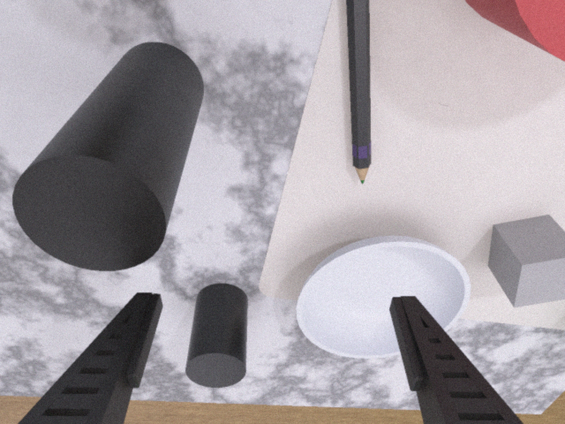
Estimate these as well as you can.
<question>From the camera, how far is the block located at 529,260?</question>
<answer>0.200 m</answer>
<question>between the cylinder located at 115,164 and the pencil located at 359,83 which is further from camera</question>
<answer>The pencil</answer>
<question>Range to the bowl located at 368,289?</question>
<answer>0.244 m</answer>
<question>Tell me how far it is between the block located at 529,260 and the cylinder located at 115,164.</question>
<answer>0.192 m</answer>
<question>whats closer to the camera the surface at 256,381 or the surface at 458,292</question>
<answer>The surface at 458,292</answer>
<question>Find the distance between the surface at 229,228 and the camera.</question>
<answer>0.218 m</answer>
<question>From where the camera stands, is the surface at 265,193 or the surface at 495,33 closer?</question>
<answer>The surface at 495,33</answer>
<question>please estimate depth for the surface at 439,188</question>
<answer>0.208 m</answer>
